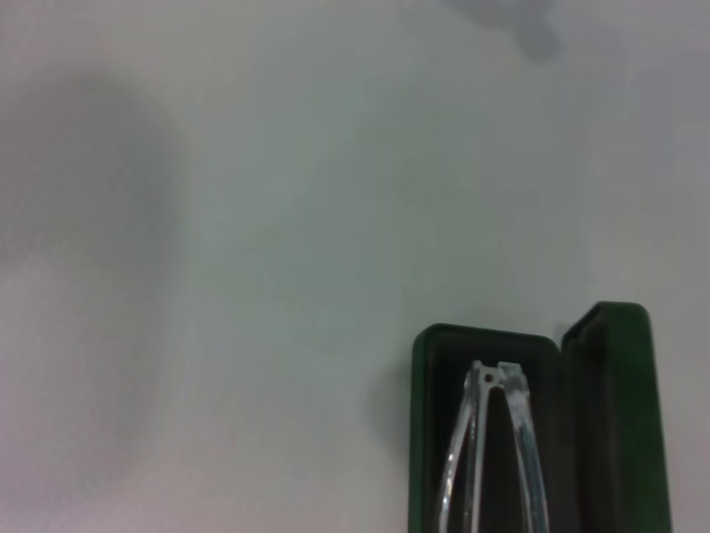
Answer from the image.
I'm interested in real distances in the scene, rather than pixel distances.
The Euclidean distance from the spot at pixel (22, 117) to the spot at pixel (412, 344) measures 0.201 m.
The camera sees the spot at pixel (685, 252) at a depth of 0.359 m.
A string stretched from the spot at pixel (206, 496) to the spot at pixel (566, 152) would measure 0.246 m.
